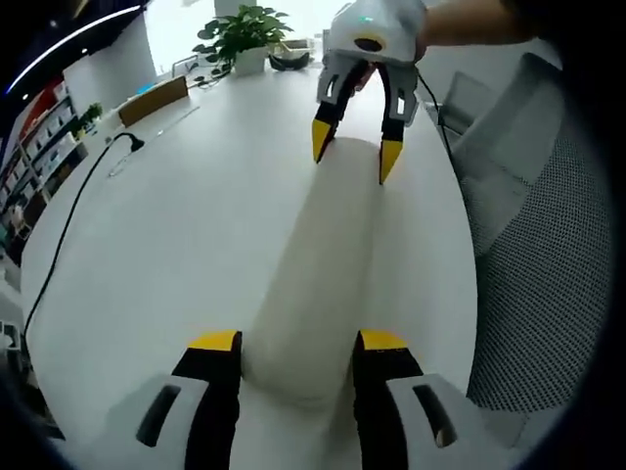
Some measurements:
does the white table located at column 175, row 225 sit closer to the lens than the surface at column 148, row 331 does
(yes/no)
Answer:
no
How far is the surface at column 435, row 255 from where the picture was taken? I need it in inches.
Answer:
6.1
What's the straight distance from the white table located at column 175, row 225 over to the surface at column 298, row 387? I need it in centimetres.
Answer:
18.4
